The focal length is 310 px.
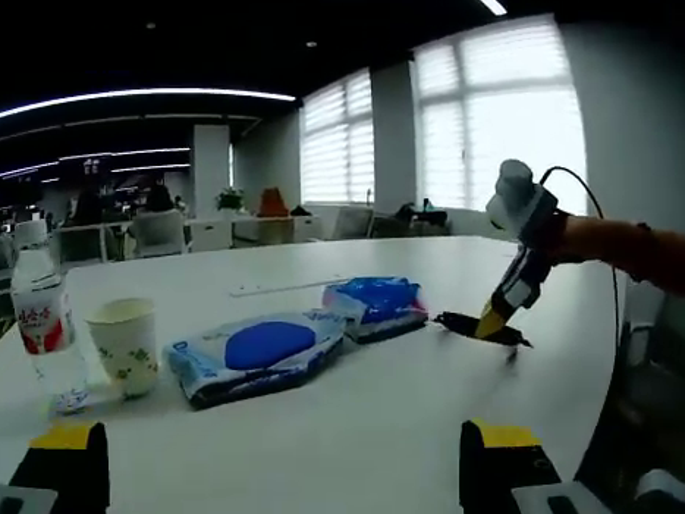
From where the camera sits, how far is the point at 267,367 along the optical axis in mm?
293

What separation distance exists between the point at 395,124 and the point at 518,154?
1549 mm

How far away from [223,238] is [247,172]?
120.56 inches

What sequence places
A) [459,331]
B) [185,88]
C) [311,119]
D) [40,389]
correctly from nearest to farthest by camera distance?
[40,389], [459,331], [185,88], [311,119]

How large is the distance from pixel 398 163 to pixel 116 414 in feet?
11.520

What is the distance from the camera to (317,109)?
4566 mm

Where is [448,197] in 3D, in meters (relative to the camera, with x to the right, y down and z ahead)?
(1.079, -0.603, 2.979)

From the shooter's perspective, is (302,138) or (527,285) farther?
(302,138)

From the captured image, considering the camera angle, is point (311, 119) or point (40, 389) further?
point (311, 119)

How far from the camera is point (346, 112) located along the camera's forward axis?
13.209 ft

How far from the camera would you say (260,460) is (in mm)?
180

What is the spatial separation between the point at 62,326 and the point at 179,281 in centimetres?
50.8

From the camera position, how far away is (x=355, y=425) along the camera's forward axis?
0.230m

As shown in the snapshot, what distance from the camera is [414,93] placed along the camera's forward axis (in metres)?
3.061

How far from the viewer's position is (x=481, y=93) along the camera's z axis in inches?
94.90

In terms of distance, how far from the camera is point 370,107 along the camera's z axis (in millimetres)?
3683

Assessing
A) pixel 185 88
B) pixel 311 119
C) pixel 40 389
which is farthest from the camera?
pixel 311 119

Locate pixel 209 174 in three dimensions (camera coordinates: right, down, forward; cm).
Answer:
(-242.8, -159.0, 525.4)

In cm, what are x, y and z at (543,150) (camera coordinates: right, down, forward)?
(165.8, -87.2, 201.7)

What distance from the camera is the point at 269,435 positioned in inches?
8.20

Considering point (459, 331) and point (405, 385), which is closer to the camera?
point (405, 385)

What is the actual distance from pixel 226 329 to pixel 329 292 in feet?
0.549

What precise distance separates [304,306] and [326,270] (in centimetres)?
28.8
